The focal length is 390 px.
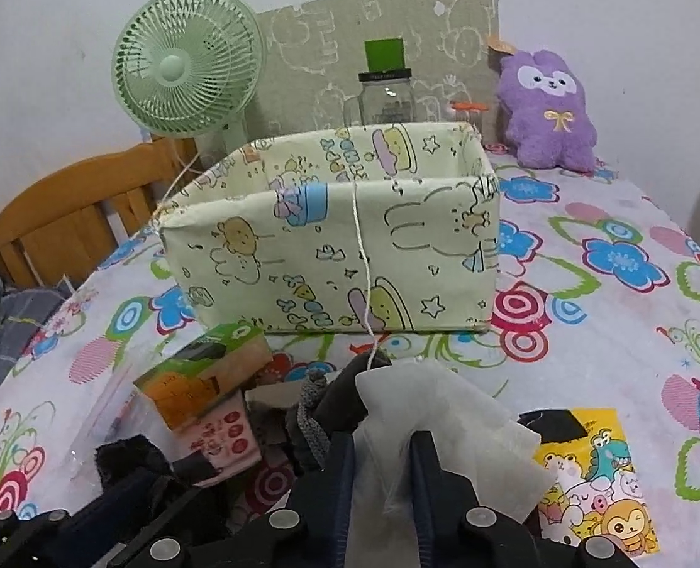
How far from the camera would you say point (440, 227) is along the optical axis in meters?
0.185

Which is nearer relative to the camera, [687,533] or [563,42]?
[687,533]

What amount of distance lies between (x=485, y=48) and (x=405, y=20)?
13.4 centimetres

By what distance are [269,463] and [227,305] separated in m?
0.105

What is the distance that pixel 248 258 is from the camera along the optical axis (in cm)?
21.2

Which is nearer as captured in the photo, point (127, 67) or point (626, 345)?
point (626, 345)

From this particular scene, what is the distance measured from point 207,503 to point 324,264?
133mm

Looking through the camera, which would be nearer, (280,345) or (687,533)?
(687,533)

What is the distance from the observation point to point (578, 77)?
1.656ft

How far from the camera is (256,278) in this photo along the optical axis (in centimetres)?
21.9

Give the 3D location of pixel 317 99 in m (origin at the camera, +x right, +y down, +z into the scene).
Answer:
(-0.060, -0.321, 0.616)

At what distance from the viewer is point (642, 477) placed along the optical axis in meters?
0.122

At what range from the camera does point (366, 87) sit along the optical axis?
1.544ft

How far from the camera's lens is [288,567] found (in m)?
0.059

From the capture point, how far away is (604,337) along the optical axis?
199mm

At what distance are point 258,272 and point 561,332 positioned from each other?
184 mm

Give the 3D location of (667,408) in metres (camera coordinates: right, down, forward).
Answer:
(0.170, 0.059, 0.148)

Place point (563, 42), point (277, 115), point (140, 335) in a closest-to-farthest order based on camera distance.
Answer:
point (140, 335) → point (563, 42) → point (277, 115)

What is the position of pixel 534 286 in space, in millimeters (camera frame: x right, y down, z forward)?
(129, -1, 252)

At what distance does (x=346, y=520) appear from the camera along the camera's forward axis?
2.92 inches

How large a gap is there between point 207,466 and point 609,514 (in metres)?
0.162

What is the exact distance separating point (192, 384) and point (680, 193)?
861 millimetres

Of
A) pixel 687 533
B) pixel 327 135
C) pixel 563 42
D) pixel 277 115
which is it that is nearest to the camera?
pixel 687 533
